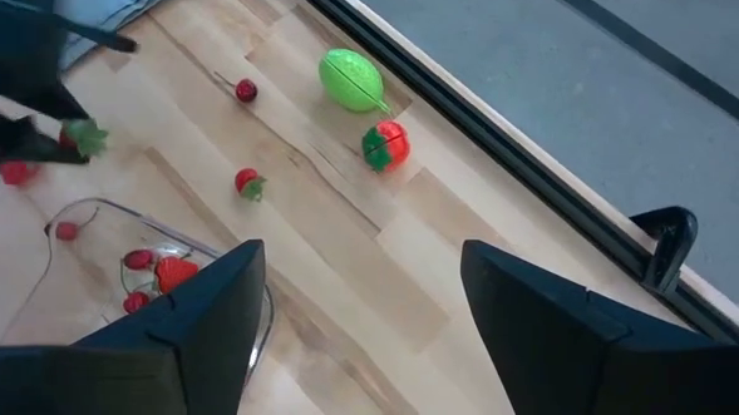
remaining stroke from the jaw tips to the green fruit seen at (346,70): 297 millimetres.
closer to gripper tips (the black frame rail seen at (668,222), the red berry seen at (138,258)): The red berry.
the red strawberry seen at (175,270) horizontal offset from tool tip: 146 millimetres to the left.
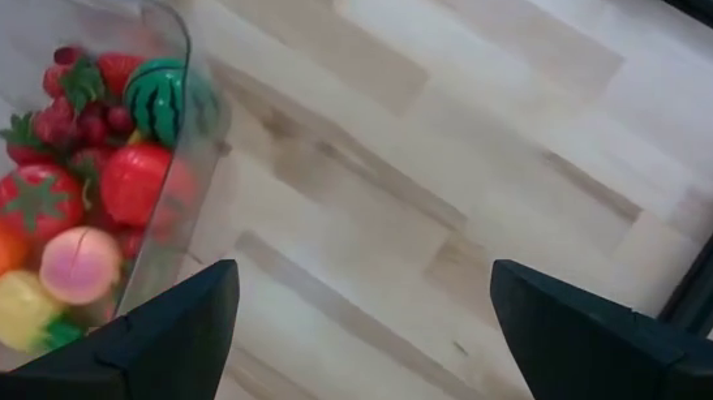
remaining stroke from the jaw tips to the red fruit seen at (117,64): 231 millimetres.
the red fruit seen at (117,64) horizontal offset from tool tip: 172 millimetres to the left.
